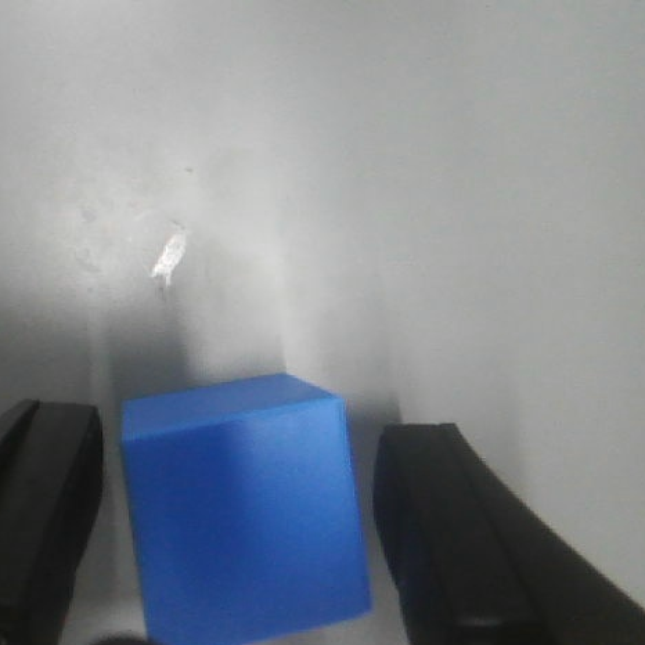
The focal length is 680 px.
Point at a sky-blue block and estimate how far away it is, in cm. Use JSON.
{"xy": [248, 540], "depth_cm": 10.5}
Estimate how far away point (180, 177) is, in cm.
13.9
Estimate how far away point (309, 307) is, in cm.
14.3
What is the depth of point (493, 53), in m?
0.152
